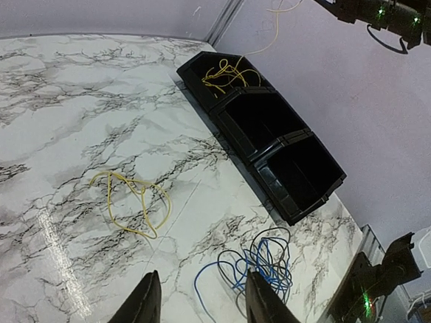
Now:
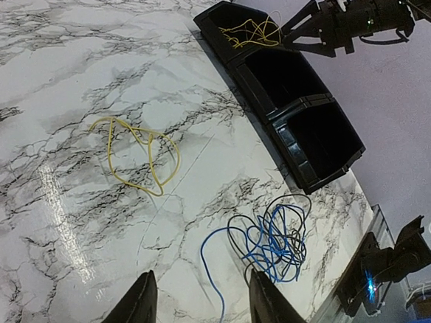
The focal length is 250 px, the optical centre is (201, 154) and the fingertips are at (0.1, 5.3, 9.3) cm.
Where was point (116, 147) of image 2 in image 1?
[114, 198]
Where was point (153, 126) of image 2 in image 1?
[146, 177]
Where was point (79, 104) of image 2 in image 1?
[79, 160]
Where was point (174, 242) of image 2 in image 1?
[170, 278]
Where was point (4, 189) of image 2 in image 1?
[19, 237]
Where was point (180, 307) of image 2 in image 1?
out of view
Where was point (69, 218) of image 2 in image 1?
[77, 261]
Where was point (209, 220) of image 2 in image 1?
[201, 256]
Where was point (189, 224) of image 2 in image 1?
[182, 261]
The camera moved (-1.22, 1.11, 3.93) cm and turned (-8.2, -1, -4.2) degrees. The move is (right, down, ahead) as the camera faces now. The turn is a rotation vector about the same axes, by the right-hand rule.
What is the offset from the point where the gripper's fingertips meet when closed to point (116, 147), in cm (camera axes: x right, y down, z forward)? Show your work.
In image 1: (114, 198)
Lens distortion: small
With the camera's turn undone = (114, 198) rotated by (8.2, 1, 4.2) degrees = (118, 155)
Parallax in y = 155 - 147 = 8 px, too small to triangulate
Depth by eye ≈ 25.7 cm
Right of the camera ≈ -9.1 cm
Down from the camera ≈ -0.8 cm
From the fingertips = (right, down, depth) - fingertips = (-9.1, -0.8, 25.7) - (0.1, 5.3, 9.3) = (-9.2, -6.1, 16.4) cm
Between the fingers? no
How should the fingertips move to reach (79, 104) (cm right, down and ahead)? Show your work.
In image 1: (79, 160)
Lens distortion: too large to triangulate
Depth by eye ≈ 25.8 cm
Right of the camera ≈ -13.9 cm
Down from the camera ≈ -5.8 cm
From the fingertips = (right, down, depth) - fingertips = (-13.9, -5.8, 25.8) - (0.1, 5.3, 9.3) = (-14.0, -11.1, 16.5) cm
Between the fingers? no
